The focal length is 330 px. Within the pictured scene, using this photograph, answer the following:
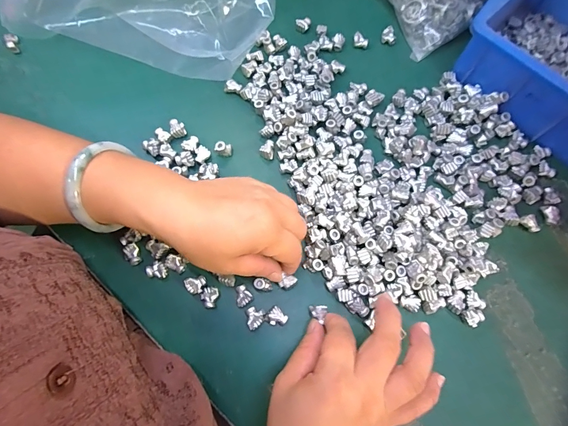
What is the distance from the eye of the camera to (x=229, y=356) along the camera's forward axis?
269 mm

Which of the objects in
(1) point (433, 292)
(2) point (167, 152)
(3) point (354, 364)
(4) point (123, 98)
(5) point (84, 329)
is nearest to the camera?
(5) point (84, 329)

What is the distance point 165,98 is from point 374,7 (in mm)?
276

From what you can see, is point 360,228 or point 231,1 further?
point 231,1

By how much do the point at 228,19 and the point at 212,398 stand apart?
1.257 feet

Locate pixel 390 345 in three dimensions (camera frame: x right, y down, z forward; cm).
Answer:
(7.3, 9.1, 22.4)

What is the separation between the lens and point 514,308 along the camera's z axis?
0.29 meters

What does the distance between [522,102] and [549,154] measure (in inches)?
2.46

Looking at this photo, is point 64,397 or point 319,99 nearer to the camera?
point 64,397

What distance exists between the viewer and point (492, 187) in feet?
1.05

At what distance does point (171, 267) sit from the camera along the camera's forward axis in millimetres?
283

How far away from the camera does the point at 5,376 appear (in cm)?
14.2

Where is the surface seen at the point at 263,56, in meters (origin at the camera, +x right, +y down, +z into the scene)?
(-0.022, -0.172, 0.360)

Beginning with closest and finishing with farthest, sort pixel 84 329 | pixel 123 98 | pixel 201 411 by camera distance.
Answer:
1. pixel 84 329
2. pixel 201 411
3. pixel 123 98

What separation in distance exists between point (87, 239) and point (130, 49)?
215mm

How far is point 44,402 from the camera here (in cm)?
14.8

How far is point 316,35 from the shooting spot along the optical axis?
0.38 metres

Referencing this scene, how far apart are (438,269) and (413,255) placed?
0.03 meters

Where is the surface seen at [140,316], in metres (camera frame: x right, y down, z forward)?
(-0.120, 0.087, 0.273)

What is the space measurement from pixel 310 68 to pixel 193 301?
267mm

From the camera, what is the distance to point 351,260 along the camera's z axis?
0.28 m

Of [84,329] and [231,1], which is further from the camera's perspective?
[231,1]

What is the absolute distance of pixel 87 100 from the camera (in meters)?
0.35
